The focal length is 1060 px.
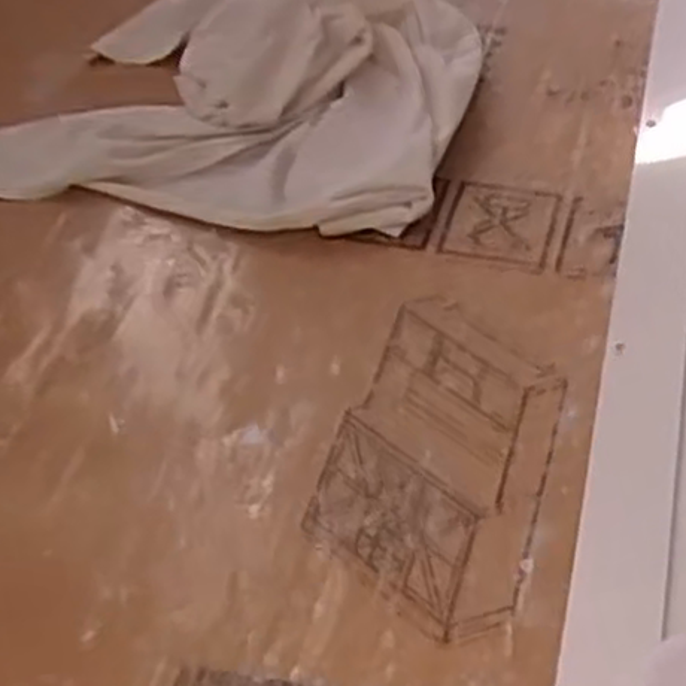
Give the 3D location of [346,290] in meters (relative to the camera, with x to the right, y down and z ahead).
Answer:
(0.003, -0.027, 0.582)

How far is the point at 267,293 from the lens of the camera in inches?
23.07

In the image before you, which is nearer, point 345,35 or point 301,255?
point 301,255

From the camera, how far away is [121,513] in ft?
1.630

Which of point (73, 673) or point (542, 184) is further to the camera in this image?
point (542, 184)

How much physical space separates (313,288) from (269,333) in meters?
0.039

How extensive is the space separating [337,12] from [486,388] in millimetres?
274

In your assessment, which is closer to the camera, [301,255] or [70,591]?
[70,591]

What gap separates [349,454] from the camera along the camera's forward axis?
1.655 ft

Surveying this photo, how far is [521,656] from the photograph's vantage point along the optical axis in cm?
41.8

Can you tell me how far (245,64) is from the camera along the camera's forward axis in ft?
2.217

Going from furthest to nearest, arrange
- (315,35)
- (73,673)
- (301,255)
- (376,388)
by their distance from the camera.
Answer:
(315,35)
(301,255)
(376,388)
(73,673)

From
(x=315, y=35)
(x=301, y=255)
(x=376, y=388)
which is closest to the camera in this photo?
(x=376, y=388)

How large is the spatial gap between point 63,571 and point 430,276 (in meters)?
0.242

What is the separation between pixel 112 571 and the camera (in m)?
0.479

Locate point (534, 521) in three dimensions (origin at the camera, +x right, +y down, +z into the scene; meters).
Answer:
(0.086, 0.080, 0.465)

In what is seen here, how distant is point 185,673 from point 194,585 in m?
0.043

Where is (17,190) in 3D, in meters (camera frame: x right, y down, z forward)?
(-0.182, -0.083, 0.663)

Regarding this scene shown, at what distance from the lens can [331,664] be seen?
0.423m

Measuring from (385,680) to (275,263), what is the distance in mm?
264

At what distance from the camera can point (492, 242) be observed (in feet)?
1.967

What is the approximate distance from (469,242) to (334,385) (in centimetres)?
12.2

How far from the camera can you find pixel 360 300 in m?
0.576
